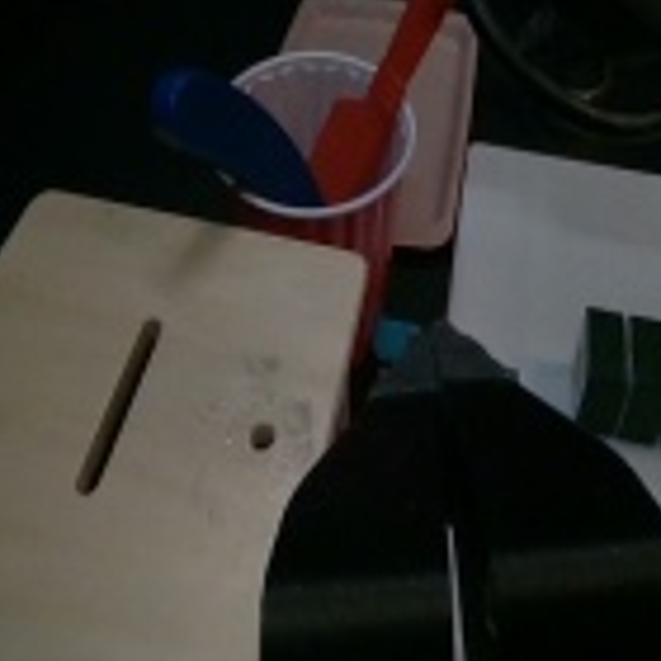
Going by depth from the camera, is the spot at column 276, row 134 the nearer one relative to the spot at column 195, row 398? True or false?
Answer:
False.
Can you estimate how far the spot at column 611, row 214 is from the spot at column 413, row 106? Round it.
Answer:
6 inches.
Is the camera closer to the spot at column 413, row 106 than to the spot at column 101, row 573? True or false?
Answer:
False.
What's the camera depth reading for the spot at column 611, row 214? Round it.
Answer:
17 inches.
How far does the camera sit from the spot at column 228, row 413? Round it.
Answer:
10 inches.
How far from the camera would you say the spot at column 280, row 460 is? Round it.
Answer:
10 inches.
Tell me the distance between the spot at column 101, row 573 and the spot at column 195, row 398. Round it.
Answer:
2 inches.
